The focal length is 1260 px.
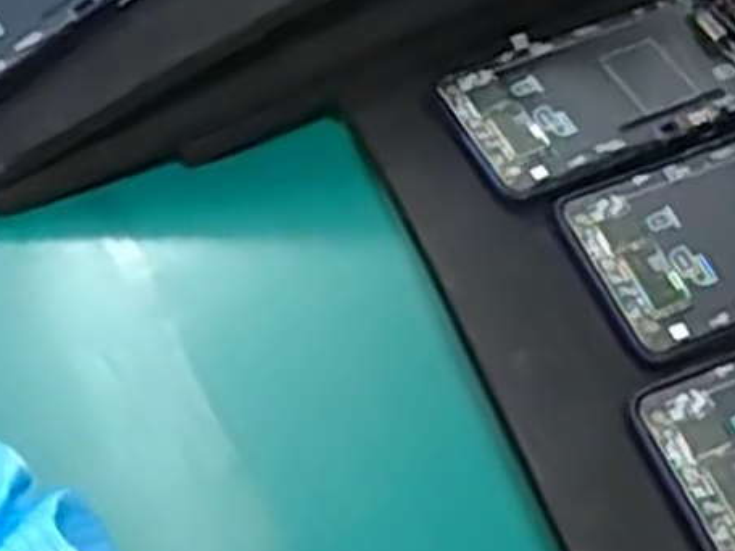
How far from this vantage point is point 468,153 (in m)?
0.496

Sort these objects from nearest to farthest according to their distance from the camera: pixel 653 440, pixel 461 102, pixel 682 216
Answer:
1. pixel 653 440
2. pixel 682 216
3. pixel 461 102

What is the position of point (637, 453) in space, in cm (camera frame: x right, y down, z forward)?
(9.0, 5.9, 41.3)

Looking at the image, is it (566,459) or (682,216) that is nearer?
(566,459)

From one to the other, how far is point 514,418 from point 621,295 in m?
0.058

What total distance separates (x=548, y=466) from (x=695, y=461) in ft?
0.164

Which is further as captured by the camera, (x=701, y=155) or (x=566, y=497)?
(x=701, y=155)

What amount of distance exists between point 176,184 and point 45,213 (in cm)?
5.2

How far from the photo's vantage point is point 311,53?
1.737 feet

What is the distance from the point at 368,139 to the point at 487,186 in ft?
0.210

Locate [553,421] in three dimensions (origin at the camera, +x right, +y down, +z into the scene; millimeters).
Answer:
(64, 50, 431)

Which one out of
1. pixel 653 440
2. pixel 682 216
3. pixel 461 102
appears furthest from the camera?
pixel 461 102

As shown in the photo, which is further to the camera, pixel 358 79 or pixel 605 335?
pixel 358 79

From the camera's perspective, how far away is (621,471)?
41.2cm

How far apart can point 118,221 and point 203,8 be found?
95 millimetres

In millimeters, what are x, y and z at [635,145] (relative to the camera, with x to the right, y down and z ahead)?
(105, -51, 487)

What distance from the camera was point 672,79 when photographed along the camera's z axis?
1.669 feet

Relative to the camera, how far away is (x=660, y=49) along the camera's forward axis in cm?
52.3

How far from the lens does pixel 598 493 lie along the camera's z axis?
1.346 ft

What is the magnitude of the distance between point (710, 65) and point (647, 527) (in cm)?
21.2

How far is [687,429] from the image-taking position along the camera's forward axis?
16.17 inches

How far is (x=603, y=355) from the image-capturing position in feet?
1.435

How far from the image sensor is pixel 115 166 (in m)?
0.534
